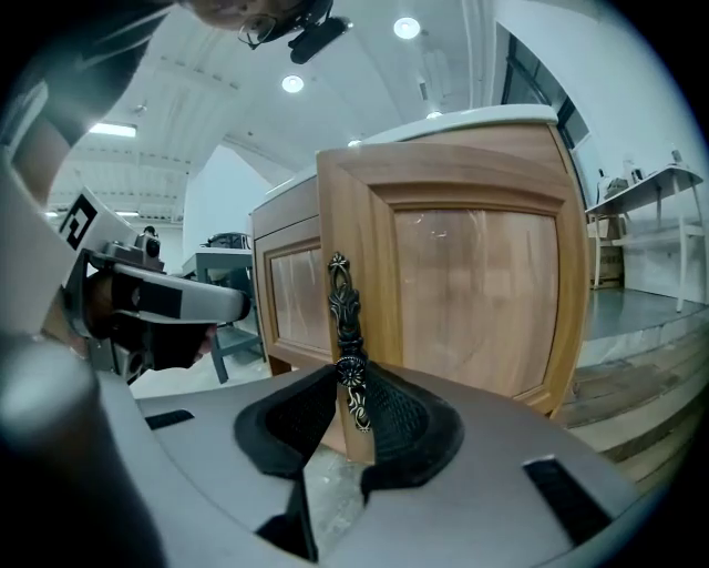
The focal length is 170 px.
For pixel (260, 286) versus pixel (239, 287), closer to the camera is pixel (260, 286).
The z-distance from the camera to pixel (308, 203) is 0.261 metres.
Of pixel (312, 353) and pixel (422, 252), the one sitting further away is pixel (312, 353).
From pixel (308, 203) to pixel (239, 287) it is 2.561 metres.
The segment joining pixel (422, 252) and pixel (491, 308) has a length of 0.101 metres.
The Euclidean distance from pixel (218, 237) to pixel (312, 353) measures 2.719 metres.
